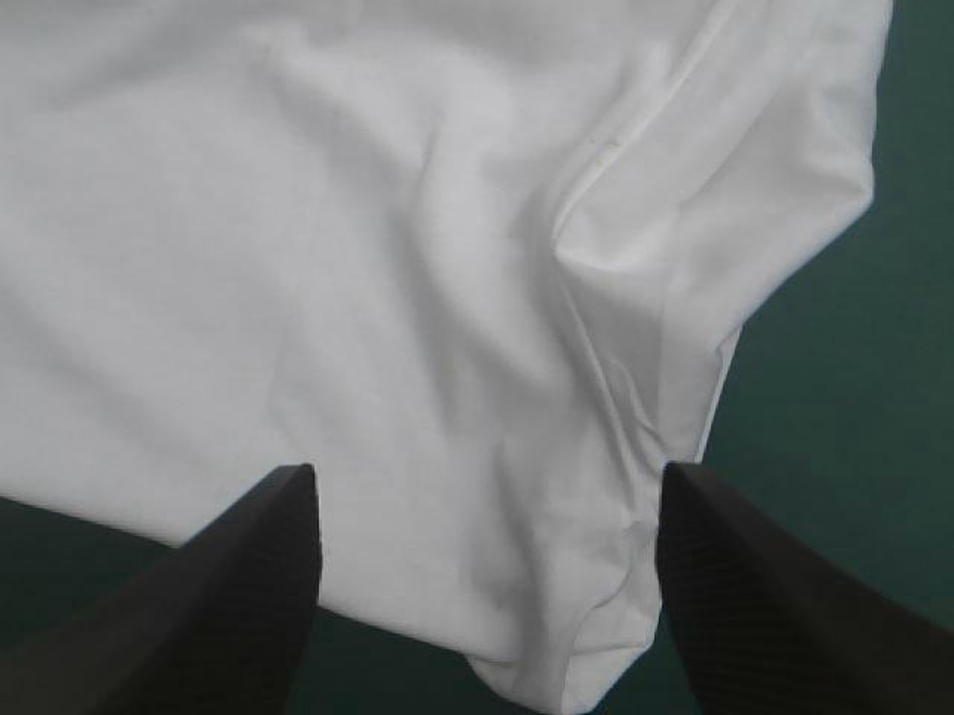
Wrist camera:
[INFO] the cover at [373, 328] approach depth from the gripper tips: 5.5 inches.
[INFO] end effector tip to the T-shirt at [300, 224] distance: 6.8 inches.
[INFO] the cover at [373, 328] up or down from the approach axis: Down.
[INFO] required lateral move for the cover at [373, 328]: Left.
